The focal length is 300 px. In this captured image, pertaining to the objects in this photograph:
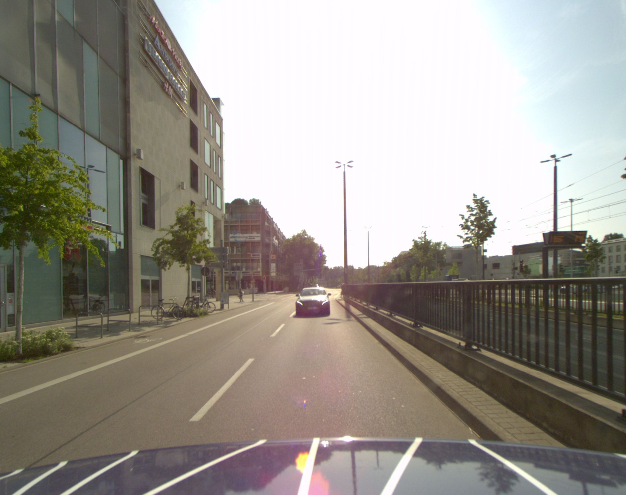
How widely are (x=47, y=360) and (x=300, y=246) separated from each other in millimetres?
70707

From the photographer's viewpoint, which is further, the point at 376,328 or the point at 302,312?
the point at 302,312

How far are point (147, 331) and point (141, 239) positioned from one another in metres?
8.83

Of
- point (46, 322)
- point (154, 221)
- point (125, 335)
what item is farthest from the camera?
point (154, 221)

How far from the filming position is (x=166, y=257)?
55.5 feet

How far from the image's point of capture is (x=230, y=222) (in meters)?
73.0

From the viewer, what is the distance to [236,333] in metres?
11.1

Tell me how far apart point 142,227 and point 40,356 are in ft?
43.0

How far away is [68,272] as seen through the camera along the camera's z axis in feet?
59.3

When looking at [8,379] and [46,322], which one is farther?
[46,322]

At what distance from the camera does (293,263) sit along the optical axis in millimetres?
76784

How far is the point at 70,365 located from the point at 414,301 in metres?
8.29

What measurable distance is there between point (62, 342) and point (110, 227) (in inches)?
412

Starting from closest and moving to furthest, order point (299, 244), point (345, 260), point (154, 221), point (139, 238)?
point (139, 238) → point (154, 221) → point (345, 260) → point (299, 244)

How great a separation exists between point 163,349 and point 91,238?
4.00 metres

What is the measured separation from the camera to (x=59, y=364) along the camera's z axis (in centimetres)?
727

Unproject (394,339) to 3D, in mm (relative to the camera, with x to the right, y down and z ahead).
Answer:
(2177, 2415, 7729)

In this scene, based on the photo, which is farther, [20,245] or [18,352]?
[20,245]

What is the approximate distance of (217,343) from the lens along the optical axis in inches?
359

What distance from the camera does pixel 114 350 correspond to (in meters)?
8.80

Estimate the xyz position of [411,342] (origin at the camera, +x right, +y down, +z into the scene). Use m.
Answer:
(2.16, 2.06, 6.34)

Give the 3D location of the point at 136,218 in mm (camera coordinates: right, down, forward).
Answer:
(-10851, -1720, 19264)

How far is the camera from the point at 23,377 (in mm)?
6157
